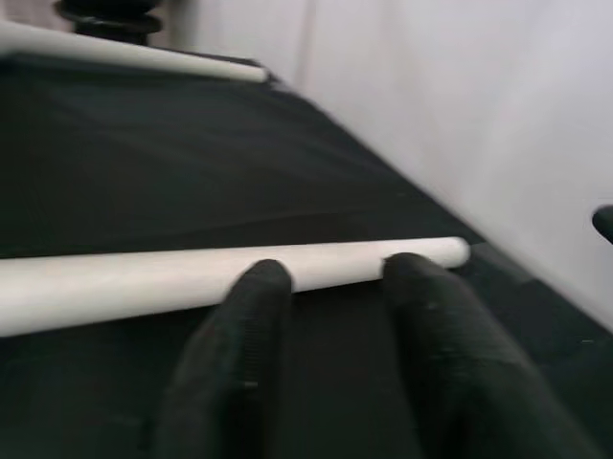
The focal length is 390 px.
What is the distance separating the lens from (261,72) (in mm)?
810

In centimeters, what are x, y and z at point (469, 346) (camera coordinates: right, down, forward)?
(2.6, 1.8, 6.1)

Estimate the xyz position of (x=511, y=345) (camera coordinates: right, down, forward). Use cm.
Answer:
(3.3, 1.8, 6.2)

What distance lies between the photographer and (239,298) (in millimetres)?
75

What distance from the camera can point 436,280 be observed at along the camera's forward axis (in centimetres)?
7.6

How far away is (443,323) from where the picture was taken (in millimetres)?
66

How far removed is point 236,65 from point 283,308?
805 mm

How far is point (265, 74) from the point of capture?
814 mm

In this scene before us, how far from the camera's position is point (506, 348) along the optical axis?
0.200ft

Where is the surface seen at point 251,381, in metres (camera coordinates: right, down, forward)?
(-0.009, 0.023, 0.060)

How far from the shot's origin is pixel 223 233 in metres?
0.351

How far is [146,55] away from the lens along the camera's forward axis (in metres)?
0.726

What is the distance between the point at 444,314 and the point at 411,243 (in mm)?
283

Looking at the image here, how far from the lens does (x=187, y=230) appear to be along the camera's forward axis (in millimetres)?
343
